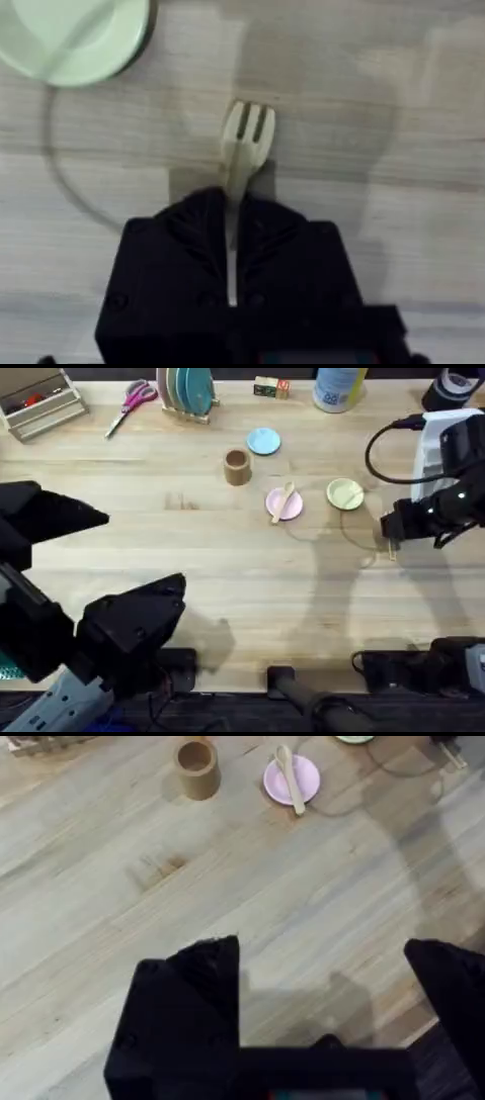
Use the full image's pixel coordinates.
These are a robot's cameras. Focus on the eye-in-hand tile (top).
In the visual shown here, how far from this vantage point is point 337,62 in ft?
0.60

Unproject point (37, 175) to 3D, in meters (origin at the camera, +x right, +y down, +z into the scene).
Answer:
(-0.112, -0.004, 0.197)

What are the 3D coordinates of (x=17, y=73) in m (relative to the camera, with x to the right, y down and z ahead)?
(-0.110, -0.053, 0.175)

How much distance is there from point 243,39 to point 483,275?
20.9 centimetres

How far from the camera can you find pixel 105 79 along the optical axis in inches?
7.04

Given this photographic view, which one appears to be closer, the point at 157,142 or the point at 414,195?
the point at 157,142

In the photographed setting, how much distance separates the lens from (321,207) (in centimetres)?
21.4

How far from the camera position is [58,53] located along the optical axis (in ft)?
0.55

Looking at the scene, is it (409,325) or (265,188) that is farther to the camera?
(409,325)

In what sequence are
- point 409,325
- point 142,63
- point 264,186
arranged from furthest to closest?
point 409,325 > point 264,186 > point 142,63

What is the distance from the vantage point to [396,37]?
0.588ft

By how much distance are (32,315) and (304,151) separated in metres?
0.20

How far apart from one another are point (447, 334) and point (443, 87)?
0.562ft

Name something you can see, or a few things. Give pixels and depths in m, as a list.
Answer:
- fork (244, 142): 0.198 m

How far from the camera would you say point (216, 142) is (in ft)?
0.64

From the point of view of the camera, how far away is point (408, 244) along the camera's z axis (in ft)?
0.75

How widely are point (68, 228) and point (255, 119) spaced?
0.406 ft

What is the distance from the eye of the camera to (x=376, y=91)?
0.19 metres
